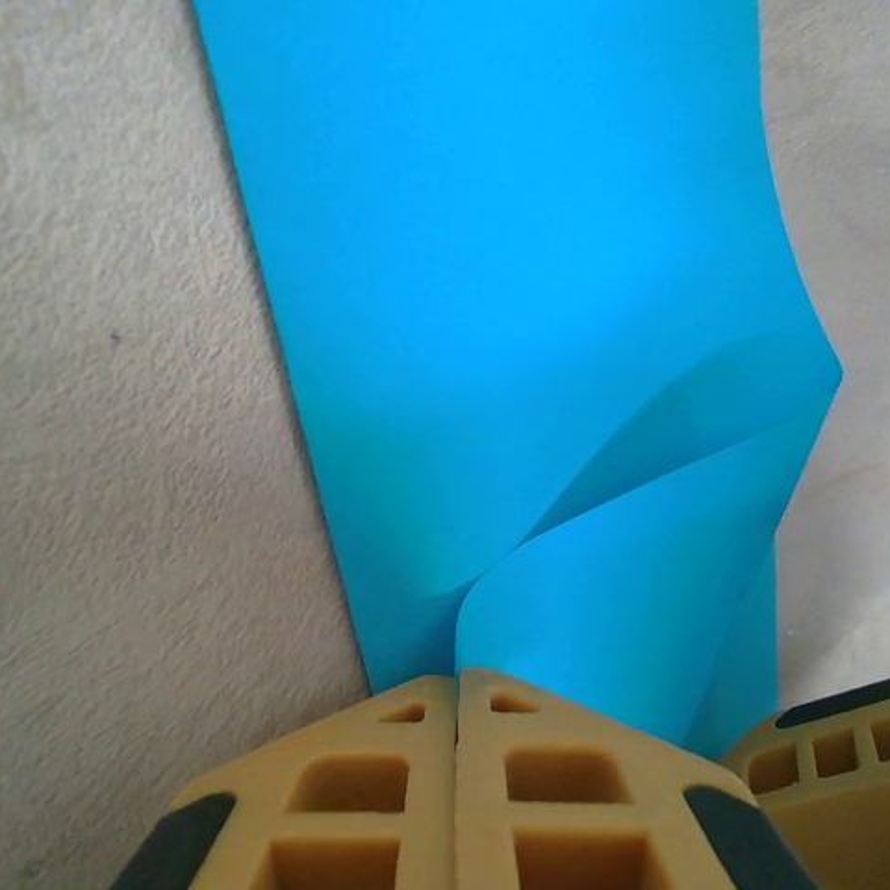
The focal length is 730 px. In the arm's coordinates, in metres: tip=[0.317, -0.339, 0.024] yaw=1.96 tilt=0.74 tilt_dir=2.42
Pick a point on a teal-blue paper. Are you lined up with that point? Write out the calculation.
Teal-blue paper: at (562, 366)
Going straight down, the gripper lands at: (425, 686)
Gap right in the image ≈ 0.026 m
Gap up in the image ≈ 0.043 m
Image right, in the arm's axes = (cos(yaw), sin(yaw)) = (cos(1.96), sin(1.96)) = (-0.379, 0.925)
Image up, in the arm's axes = (-sin(yaw), cos(yaw)) = (-0.925, -0.379)
Move = gap right × image right + gap up × image up = 0.026 × (-0.379, 0.925) + 0.043 × (-0.925, -0.379) = (-0.050, 0.008) m
Target = tip + move = (0.317, -0.339) + (-0.050, 0.008) = (0.267, -0.331) m
Distance to move = √((-0.050)² + 0.008²) = 0.051 m
Lined up (within 0.02 m)? 0.051 ≥ 0.02, so no
